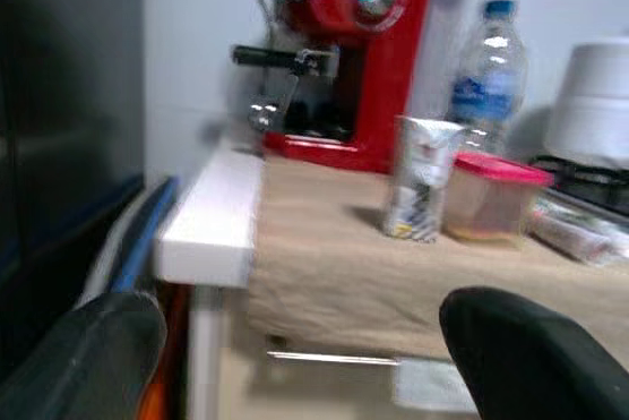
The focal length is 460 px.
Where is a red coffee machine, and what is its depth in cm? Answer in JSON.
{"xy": [361, 30], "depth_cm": 55.8}
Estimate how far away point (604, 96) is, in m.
0.614
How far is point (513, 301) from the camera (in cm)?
8.2
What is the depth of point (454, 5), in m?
0.625
